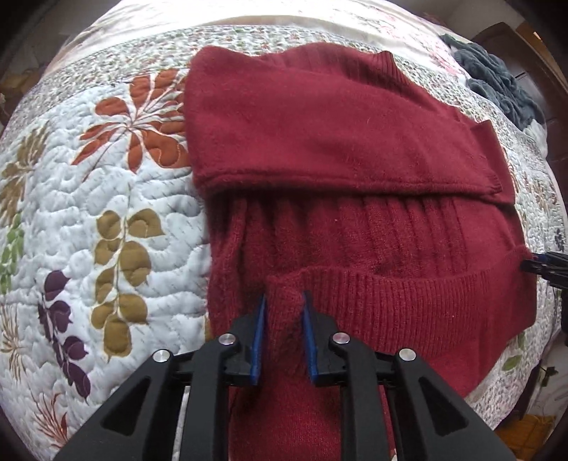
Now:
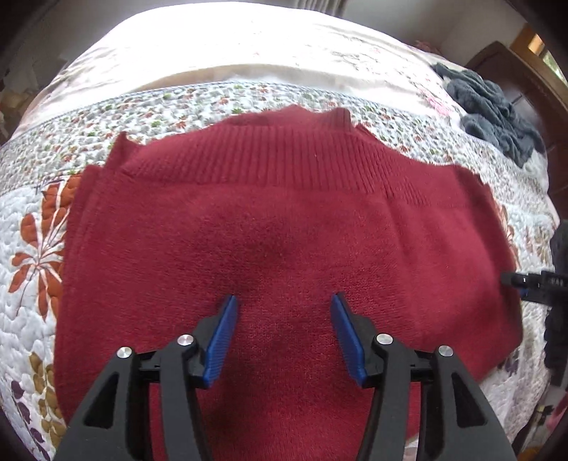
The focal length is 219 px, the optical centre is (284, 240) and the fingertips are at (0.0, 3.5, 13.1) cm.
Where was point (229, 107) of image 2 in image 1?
[302, 41]
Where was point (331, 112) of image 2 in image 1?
[381, 53]
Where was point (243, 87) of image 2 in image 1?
[305, 31]
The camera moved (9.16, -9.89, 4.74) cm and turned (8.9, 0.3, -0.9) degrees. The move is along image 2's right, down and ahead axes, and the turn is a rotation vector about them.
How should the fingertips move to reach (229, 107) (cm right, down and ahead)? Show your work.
Match in image 1: (302, 41)
Lens distortion: too large to triangulate
Depth: about 21.1 cm
Right of the camera: about -6.3 cm
Down from the camera: about -15.3 cm
Offset = (right, down, depth) - fingertips = (-6.3, -15.3, 21.1) - (0.0, 3.5, 13.1) = (-6.3, -18.8, 8.0) cm
Would closing now pinch that exact spot? no
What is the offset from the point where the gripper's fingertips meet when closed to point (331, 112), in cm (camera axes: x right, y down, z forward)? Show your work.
Match in image 1: (381, 53)
Lens distortion: too large to triangulate
Depth: about 18.7 cm
Right of the camera: about 4.7 cm
Down from the camera: about -12.8 cm
Offset = (right, down, depth) - fingertips = (4.7, -12.8, 18.7) - (0.0, 3.5, 13.1) = (4.7, -16.3, 5.6) cm
Would closing now pinch that exact spot? no
